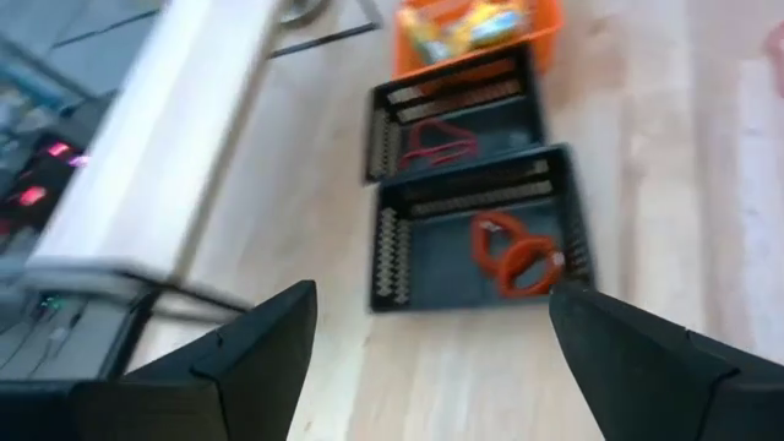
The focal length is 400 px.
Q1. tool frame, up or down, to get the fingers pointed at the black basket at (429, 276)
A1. down

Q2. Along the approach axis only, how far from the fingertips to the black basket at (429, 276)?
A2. 207 mm

